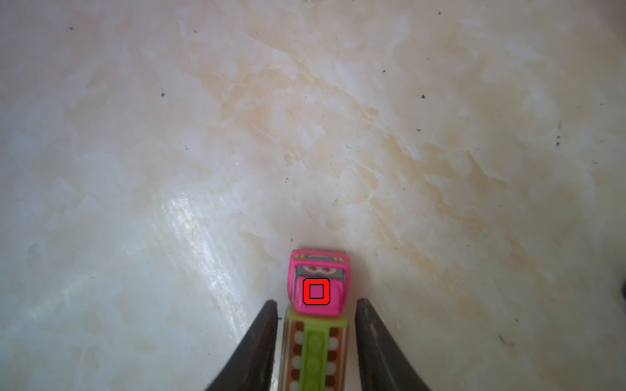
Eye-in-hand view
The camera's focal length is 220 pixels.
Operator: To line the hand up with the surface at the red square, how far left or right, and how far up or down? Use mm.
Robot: 0 mm to the right and 12 mm up
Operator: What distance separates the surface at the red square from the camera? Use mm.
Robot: 90 mm
